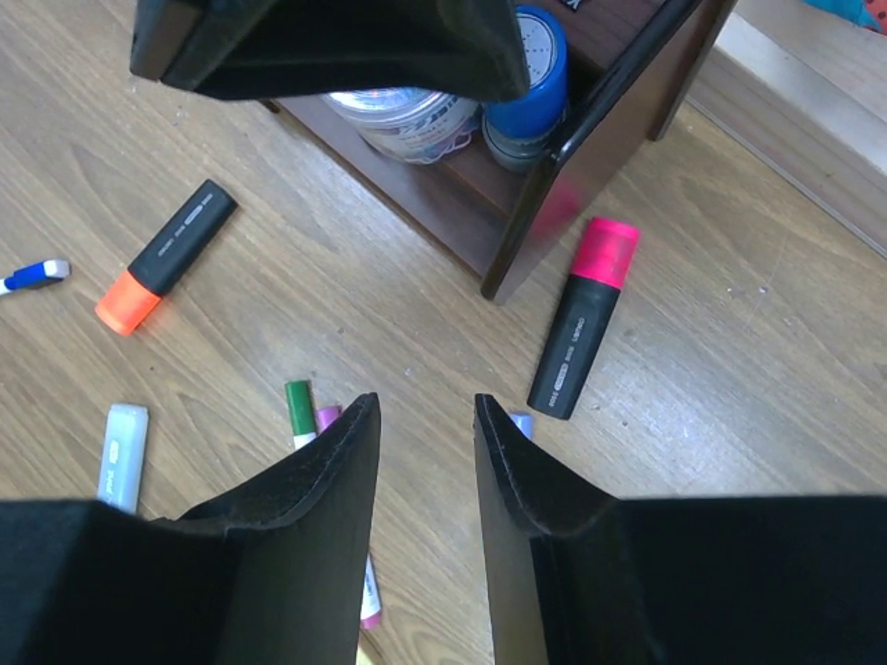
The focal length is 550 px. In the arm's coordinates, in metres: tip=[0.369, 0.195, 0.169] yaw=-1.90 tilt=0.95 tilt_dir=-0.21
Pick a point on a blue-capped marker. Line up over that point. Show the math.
Blue-capped marker: at (45, 273)
Spot straight below the gripper: (481, 390)
Offset right in the image ≈ -0.269 m
Offset up in the image ≈ 0.073 m
Image right, in the arm's axes = (cos(yaw), sin(yaw)) = (cos(-1.90), sin(-1.90)) = (-0.323, -0.946)
Image up, in the arm's axes = (-sin(yaw), cos(yaw)) = (0.946, -0.323)
Move = offset right × image right + offset up × image up = -0.269 × (-0.323, -0.946) + 0.073 × (0.946, -0.323) = (0.156, 0.231) m
Target = tip + move = (0.369, 0.195) + (0.156, 0.231) = (0.525, 0.426) m
Distance to move = √(0.156² + 0.231²) = 0.279 m
Lined up to begin with (within 0.02 m)? 0.279 ≥ 0.02, so no
